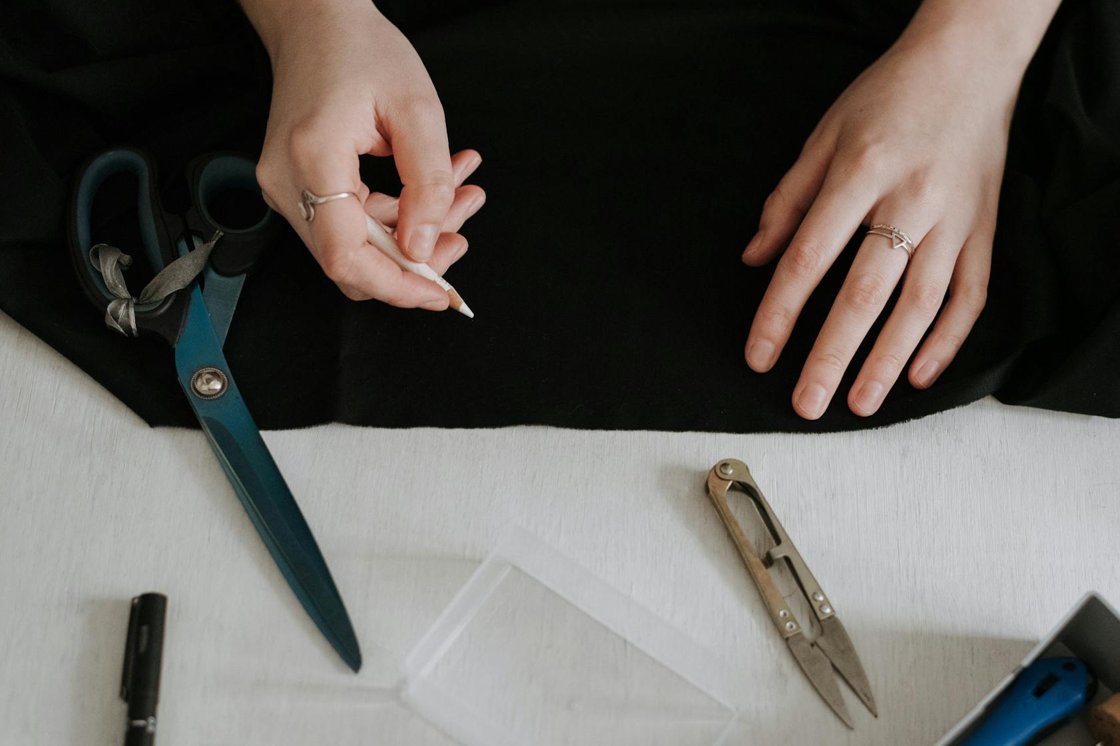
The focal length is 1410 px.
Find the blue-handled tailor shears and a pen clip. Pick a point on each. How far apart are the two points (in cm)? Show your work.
Blue-handled tailor shears: pixel (206, 337), depth ≈ 63.9 cm
Pen clip: pixel (130, 649), depth ≈ 58.5 cm
Offset in the image plane ≈ 13.3 cm
Depth offset = 63.9 - 58.5 = 5.4 cm
Total distance = √(offset in the image plane² + depth offset²) = √(13.3² + 5.4²) = 14.4 cm
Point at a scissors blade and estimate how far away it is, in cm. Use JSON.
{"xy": [260, 483], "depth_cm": 61.4}
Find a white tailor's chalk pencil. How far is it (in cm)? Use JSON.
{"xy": [412, 266], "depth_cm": 61.9}
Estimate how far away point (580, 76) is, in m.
0.741
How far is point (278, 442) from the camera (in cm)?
64.2
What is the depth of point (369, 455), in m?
0.642
